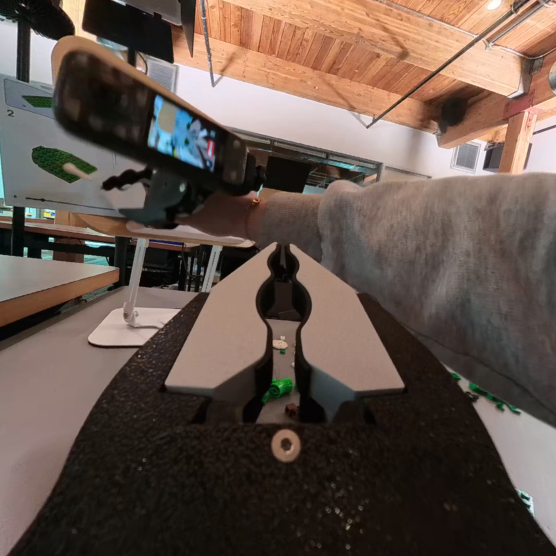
In this picture, how far from the camera is point (x=373, y=147)?
[A] 404 cm [B] 588 cm
Answer: A
I'd like the distance from the camera to point (x=551, y=345).
[A] 23 cm [B] 13 cm [C] 42 cm
Answer: B
Depth to point (x=333, y=12), please.
[A] 240 cm [B] 131 cm
Answer: A
What depth would a depth sensor at the camera report for point (x=531, y=72)?
[A] 287 cm [B] 475 cm
Answer: A
Tell me the distance between the camera and point (x=344, y=152).
[A] 397 cm [B] 186 cm
Answer: A
